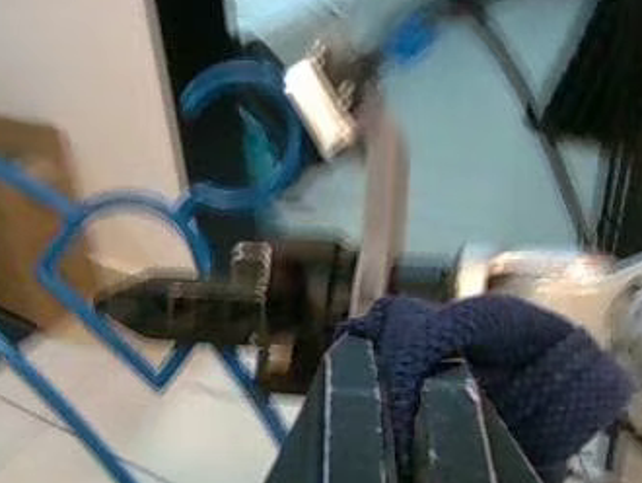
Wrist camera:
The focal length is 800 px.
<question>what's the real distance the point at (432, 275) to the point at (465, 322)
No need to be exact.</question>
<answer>19 cm</answer>
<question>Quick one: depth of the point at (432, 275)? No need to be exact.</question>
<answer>29 cm</answer>
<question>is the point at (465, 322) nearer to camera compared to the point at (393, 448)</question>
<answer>no</answer>
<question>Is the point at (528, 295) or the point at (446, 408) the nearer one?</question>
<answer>the point at (446, 408)</answer>
